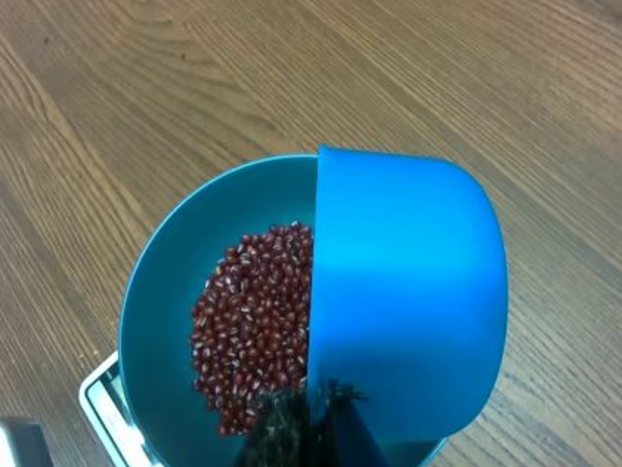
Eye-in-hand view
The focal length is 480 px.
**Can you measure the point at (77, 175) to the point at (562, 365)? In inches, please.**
approx. 14.8 in

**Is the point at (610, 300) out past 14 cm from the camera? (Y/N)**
Y

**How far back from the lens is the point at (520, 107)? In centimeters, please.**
approx. 35.1 cm

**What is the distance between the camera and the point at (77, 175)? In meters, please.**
approx. 0.384 m

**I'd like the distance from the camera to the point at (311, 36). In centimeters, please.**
approx. 39.8 cm

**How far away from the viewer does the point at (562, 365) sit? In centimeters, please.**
approx. 29.1 cm

